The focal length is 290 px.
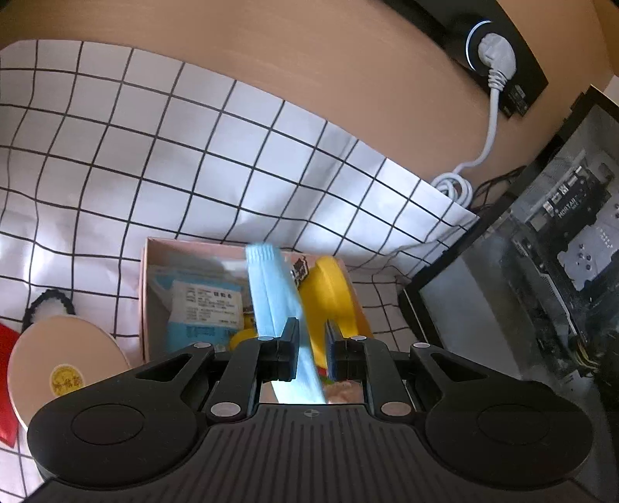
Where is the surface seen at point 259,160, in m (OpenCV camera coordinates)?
(-0.045, -0.086, 0.248)

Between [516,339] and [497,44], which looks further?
[516,339]

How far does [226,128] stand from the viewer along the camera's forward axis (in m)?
0.221

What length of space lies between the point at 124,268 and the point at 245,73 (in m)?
0.195

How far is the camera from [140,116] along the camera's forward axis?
0.186m

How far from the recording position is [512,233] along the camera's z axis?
30.7 cm

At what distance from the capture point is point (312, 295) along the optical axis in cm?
21.6

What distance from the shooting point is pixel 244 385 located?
0.229ft

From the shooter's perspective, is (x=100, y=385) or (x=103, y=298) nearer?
(x=100, y=385)

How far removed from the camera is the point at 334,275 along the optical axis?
21.5cm

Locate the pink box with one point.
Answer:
[144, 294]

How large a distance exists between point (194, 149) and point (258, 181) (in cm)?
6.5

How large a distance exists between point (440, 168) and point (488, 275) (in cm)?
14.5

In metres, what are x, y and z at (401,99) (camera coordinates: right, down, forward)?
(0.089, -0.155, 0.246)

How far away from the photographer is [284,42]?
0.182 meters

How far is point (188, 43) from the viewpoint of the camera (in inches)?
6.31

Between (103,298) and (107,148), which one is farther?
(103,298)

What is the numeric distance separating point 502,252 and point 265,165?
0.966 feet
